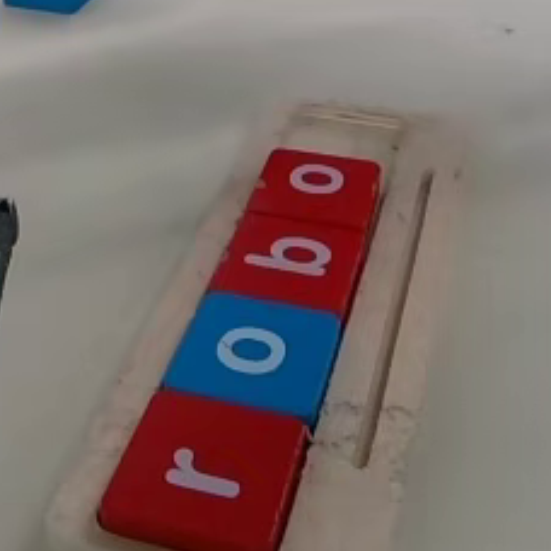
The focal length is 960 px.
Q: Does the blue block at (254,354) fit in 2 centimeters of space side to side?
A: Nope.
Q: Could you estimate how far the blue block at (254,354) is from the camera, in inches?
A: 7.9 inches.
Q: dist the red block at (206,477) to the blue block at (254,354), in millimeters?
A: 33 millimeters.
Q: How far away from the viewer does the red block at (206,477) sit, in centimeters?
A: 17.3 centimeters.
